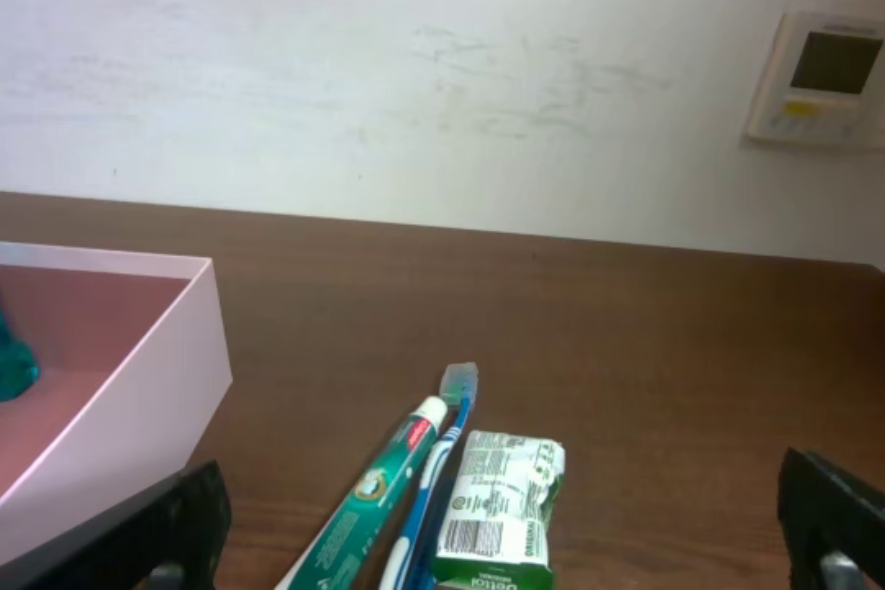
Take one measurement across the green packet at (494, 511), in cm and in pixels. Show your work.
Real span ≈ 4.9 cm
Edges: (447, 507), (550, 517)
Span in the image = √((550 − 447)² + (517 − 507)²) = 103 px
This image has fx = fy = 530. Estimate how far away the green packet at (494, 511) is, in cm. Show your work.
Distance from the camera = focal length × real span / span in the image = 530 × 4.9 / 103 = 25.2 cm
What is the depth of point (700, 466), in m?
0.341
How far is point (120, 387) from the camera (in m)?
0.227
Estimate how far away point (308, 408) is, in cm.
34.5
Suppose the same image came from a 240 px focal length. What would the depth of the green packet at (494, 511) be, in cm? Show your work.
Distance from the camera = focal length × real span / span in the image = 240 × 4.9 / 103 = 11.4 cm
